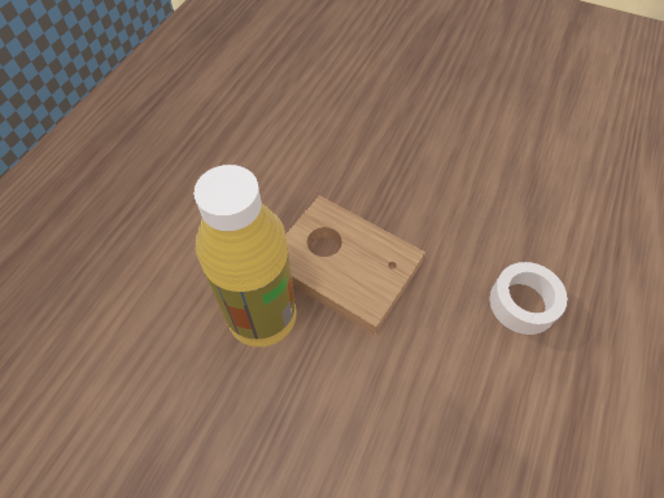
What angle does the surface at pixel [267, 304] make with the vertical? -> 0 deg
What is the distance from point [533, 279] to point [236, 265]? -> 22.3 centimetres
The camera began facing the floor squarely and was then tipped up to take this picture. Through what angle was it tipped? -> 31 deg
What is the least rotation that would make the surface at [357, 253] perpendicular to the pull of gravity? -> 0 deg
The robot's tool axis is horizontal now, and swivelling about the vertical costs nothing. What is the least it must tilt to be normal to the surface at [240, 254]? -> 22 deg
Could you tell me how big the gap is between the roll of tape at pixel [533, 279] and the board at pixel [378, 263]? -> 5.4 centimetres
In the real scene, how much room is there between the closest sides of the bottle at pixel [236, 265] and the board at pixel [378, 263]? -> 0.6 centimetres
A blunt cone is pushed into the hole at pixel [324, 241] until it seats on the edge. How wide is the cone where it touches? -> 2.6 centimetres
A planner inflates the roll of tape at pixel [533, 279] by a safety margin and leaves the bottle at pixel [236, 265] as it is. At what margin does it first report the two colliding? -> 14.1 centimetres
